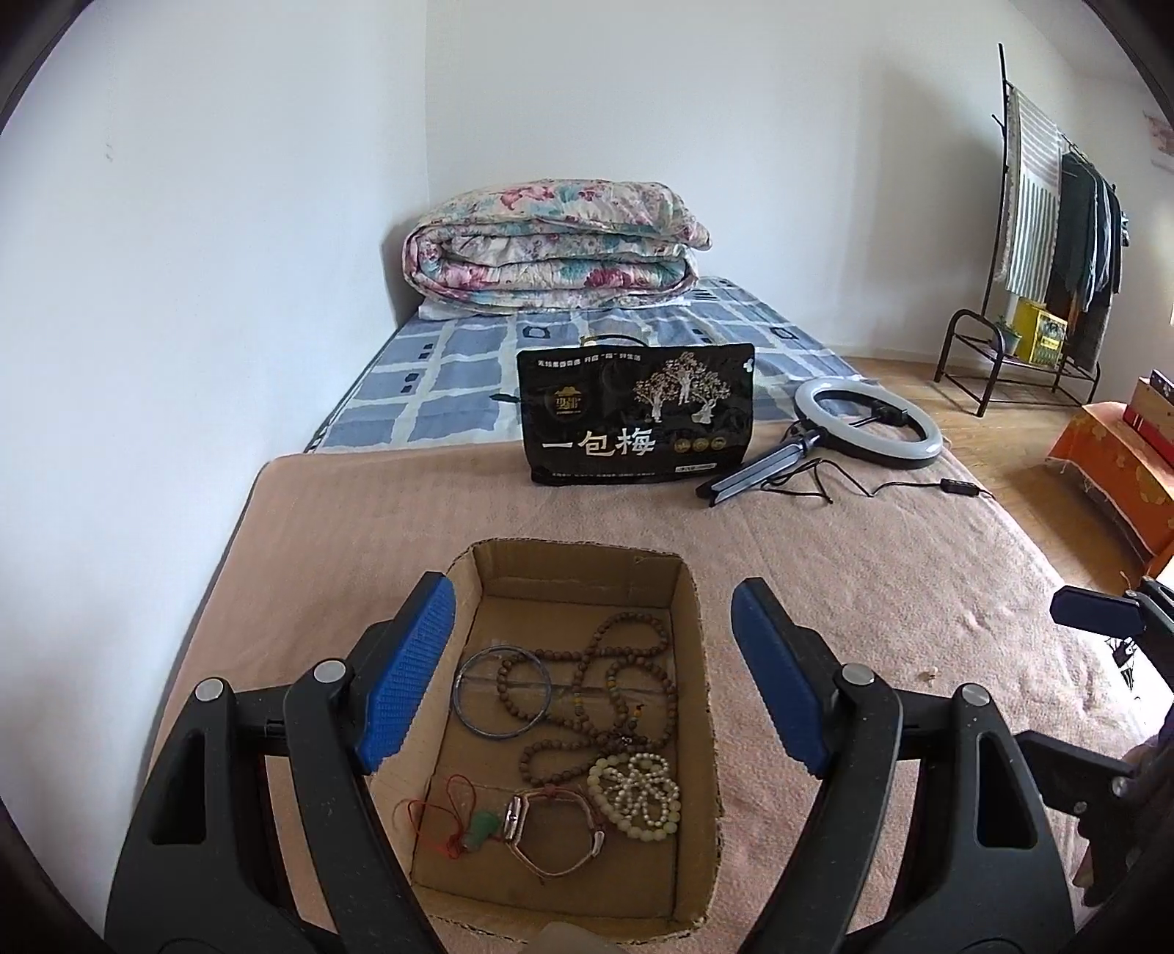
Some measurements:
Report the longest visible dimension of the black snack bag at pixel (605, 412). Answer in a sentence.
Measured along its longest side, the black snack bag at pixel (605, 412) is about 23.3 centimetres.
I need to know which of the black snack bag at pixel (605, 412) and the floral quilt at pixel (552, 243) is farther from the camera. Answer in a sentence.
Of the two, the black snack bag at pixel (605, 412) and the floral quilt at pixel (552, 243), the farther is the floral quilt.
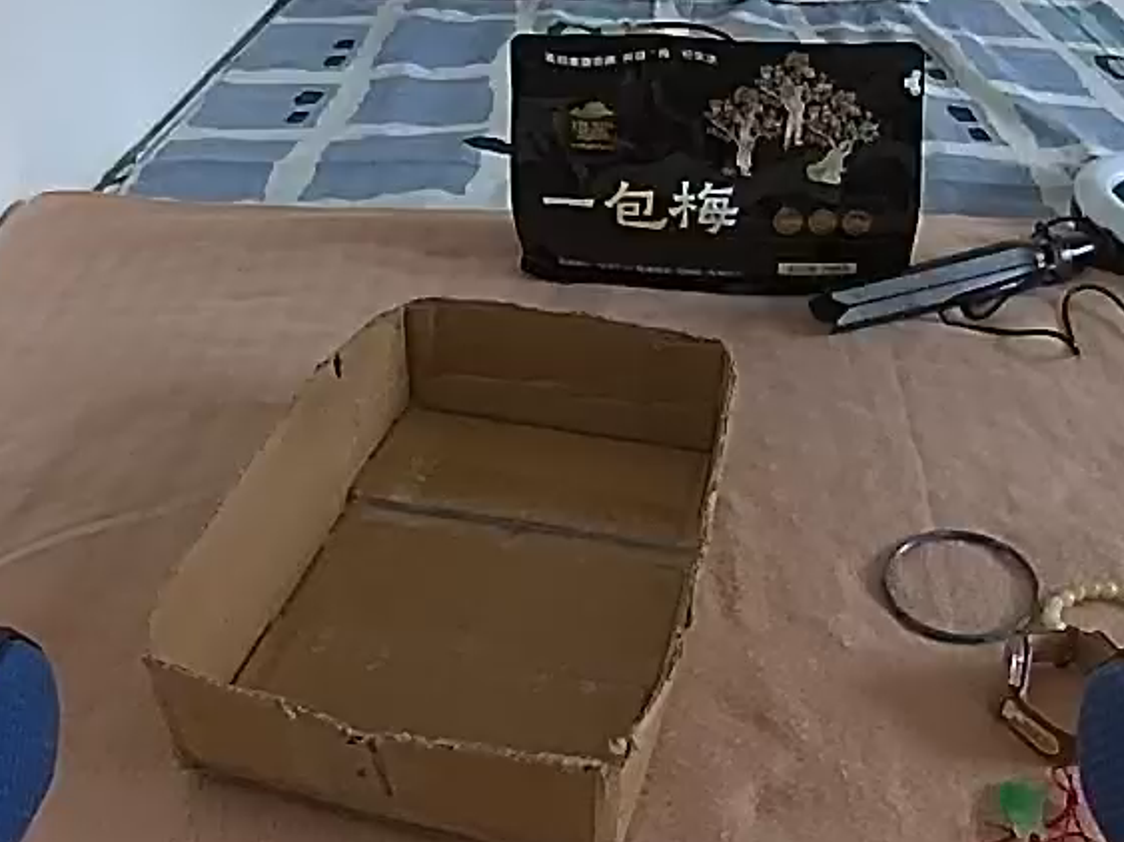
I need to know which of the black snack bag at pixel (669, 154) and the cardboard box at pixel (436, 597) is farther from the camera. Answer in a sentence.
Of the two, the black snack bag at pixel (669, 154) and the cardboard box at pixel (436, 597), the farther is the black snack bag.
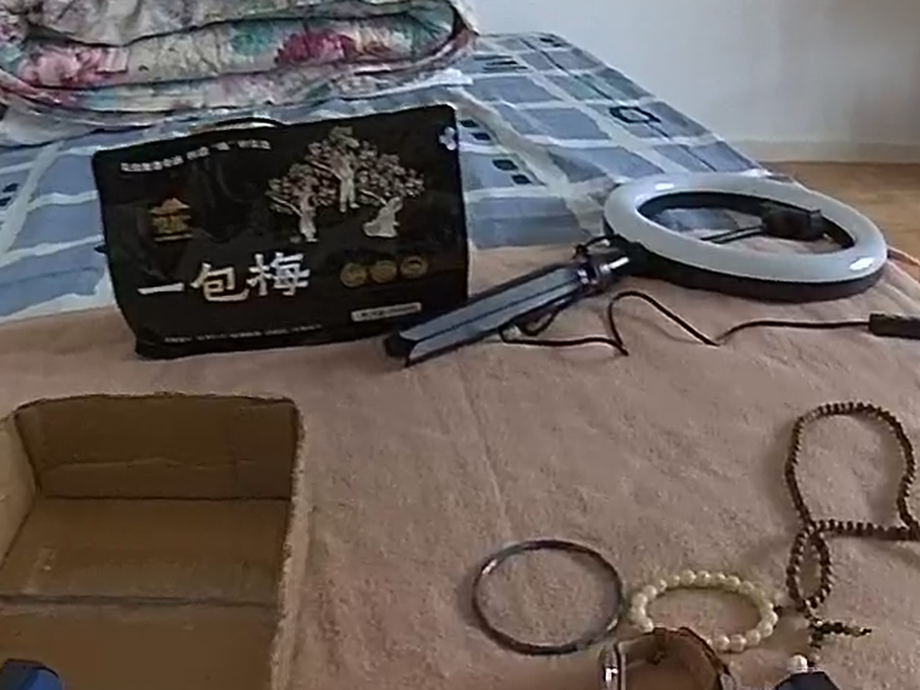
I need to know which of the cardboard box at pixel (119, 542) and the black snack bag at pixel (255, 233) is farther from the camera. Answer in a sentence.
Of the two, the cardboard box at pixel (119, 542) and the black snack bag at pixel (255, 233), the farther is the black snack bag.
